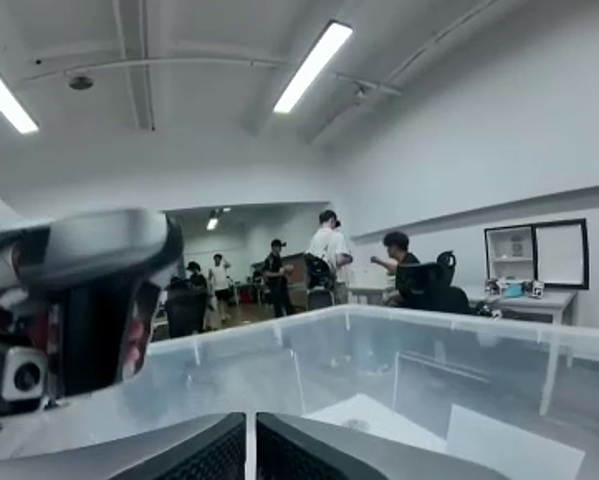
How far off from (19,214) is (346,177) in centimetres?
471.8

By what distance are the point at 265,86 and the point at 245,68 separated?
1.399ft

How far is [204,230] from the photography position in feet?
16.28

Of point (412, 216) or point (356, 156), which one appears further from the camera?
point (356, 156)

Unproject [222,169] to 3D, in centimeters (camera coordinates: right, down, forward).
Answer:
(-104.9, -101.7, 341.3)

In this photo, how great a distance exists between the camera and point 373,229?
12.070ft

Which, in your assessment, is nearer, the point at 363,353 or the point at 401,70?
the point at 363,353

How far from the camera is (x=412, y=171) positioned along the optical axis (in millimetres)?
3017

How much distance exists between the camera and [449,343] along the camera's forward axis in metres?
0.27

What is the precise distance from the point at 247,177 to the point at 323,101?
150.4cm

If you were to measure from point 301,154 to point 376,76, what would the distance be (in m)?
1.64

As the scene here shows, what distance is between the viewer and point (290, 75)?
2.83 meters

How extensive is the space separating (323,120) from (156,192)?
2641mm

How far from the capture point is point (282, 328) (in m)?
0.38

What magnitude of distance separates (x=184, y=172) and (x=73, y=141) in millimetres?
1609

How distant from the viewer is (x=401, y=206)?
3.24 m

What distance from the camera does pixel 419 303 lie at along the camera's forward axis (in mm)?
1362

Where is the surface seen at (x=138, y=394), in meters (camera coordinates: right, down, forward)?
(-0.220, 0.213, 0.258)

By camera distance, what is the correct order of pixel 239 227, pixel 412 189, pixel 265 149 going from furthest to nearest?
pixel 239 227, pixel 265 149, pixel 412 189

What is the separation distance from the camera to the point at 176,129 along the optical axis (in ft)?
10.38

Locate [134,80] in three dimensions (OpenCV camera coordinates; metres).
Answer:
(-1.664, -1.825, 2.186)

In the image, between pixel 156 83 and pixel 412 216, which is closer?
pixel 156 83

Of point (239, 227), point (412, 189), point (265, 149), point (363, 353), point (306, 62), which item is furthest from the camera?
point (239, 227)
